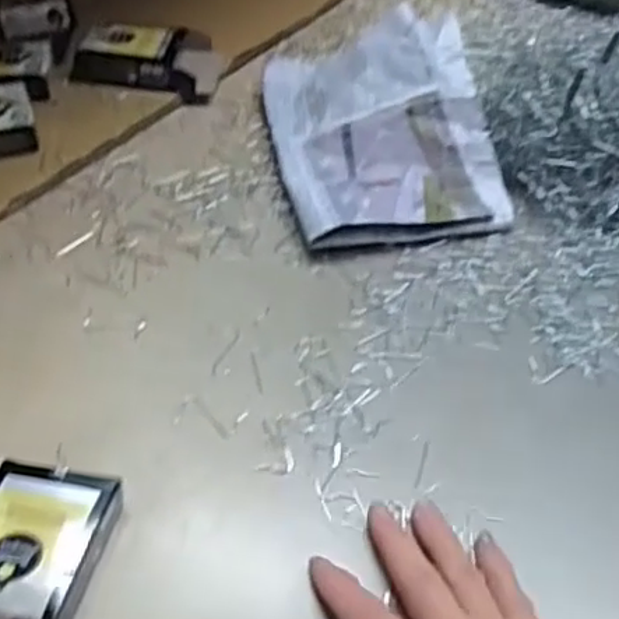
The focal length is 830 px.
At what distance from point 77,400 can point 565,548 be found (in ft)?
0.87

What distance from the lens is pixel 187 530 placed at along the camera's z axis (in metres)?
0.40

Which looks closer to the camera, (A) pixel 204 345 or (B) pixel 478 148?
(A) pixel 204 345

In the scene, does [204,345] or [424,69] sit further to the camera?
[424,69]

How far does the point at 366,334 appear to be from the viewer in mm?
487

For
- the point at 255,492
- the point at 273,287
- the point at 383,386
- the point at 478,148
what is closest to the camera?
the point at 255,492

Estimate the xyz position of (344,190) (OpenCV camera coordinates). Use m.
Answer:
(0.023, -0.078, 0.549)

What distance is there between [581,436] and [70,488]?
0.859ft

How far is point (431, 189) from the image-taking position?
21.96 inches

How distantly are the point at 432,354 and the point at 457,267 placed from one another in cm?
7.5

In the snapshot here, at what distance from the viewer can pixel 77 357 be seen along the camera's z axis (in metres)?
0.48

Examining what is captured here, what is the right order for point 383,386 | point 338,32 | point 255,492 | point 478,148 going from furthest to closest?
point 338,32, point 478,148, point 383,386, point 255,492

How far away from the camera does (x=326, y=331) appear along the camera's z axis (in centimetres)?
48.9

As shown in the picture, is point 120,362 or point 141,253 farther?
point 141,253

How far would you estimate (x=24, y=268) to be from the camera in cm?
52.4

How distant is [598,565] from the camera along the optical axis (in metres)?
0.39

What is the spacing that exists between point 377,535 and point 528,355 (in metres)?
0.15

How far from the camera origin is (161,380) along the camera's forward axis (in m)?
0.46

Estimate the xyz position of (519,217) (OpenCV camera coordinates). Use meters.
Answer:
(0.140, -0.062, 0.546)

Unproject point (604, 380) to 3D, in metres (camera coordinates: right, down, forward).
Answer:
(0.170, 0.041, 0.463)

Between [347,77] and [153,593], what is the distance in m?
0.38

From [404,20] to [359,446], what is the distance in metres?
0.32

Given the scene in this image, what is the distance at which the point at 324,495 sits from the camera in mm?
414
